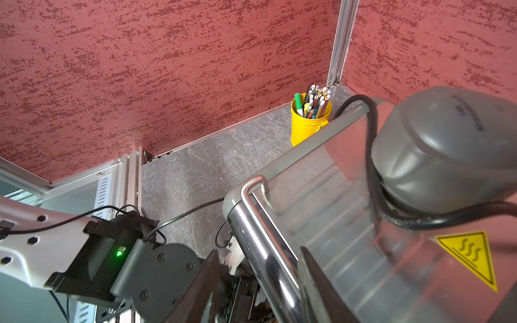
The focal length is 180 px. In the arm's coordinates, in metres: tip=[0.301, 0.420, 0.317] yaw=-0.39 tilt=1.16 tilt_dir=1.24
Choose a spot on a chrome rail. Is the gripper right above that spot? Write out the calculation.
Chrome rail: at (253, 184)
Spot straight below the gripper: (280, 302)
Gap right in the picture ≈ -0.005 m
Gap up in the picture ≈ 0.054 m
Picture right, in the arm's axes = (cos(yaw), sin(yaw)) = (cos(-0.39), sin(-0.39)) = (0.925, -0.380)
Picture up, in the arm's axes = (-sin(yaw), cos(yaw)) = (0.380, 0.925)
Move = gap right · picture right + gap up · picture up = -0.005 · (0.925, -0.380) + 0.054 · (0.380, 0.925) = (0.016, 0.052) m
New position = tip + move = (0.301, 0.420) + (0.016, 0.052) = (0.317, 0.472) m
Distance to move = √(0.016² + 0.052²) = 0.054 m
Lined up (within 0.02 m)? 0.054 ≥ 0.02, so no
